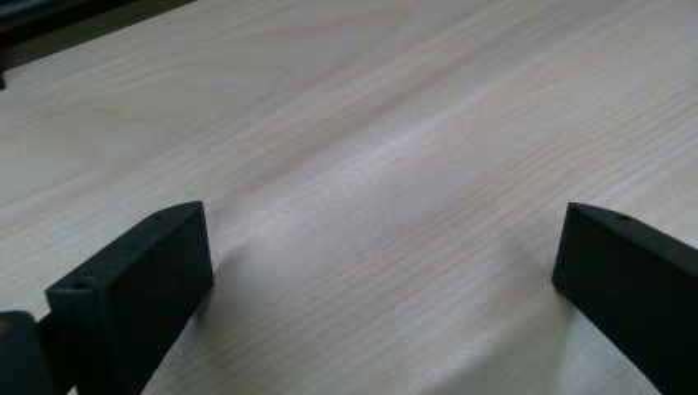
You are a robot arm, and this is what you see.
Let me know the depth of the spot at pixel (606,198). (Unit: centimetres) Approx. 15.5 centimetres.
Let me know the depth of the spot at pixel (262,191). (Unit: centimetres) Approx. 15.6 centimetres.
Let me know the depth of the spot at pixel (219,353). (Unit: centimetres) Approx. 12.8 centimetres.
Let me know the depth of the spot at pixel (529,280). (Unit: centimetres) Approx. 13.9 centimetres.
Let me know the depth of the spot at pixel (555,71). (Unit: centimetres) Approx. 18.8 centimetres.
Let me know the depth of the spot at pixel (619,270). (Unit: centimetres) Approx. 8.1 centimetres.
